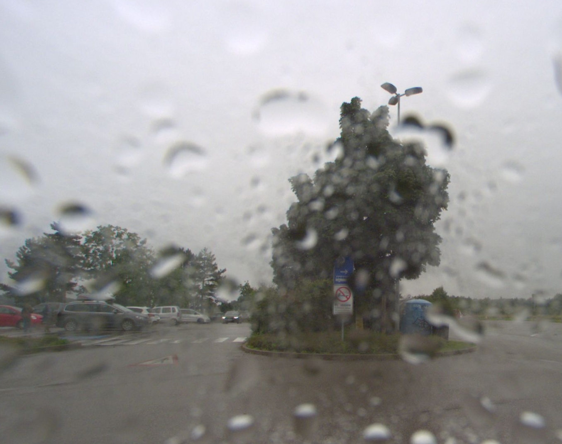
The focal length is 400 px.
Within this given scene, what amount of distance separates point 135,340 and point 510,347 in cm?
2082

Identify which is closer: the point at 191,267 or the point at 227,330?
the point at 227,330

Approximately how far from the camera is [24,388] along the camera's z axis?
323 inches

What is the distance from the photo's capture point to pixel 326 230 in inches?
472

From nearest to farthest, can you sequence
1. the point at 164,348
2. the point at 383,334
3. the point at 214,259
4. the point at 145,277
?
the point at 383,334 < the point at 164,348 < the point at 145,277 < the point at 214,259

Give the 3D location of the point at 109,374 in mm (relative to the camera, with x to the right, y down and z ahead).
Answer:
(-3654, 3312, 9406)

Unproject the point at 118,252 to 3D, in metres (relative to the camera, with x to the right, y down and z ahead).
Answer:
(-24.82, 5.28, 71.94)

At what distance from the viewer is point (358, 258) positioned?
11771 mm

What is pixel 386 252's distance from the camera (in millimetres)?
11995

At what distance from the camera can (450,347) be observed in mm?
11211

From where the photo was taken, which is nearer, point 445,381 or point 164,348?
point 445,381

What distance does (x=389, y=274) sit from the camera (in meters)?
12.0

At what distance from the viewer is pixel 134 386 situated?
314 inches

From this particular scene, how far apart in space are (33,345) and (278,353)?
8.65m

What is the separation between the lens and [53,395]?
7.43m

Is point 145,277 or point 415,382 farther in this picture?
point 145,277

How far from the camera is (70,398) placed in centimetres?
715

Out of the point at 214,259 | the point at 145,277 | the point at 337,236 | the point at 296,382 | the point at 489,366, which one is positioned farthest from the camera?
the point at 214,259

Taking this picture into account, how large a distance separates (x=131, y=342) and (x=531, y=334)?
23.3 m

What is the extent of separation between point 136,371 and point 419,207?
8338mm

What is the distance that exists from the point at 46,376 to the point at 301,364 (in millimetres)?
5358

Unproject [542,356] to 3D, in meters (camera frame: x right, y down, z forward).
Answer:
(7.45, 3.67, 9.83)

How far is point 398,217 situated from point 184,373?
6739 millimetres
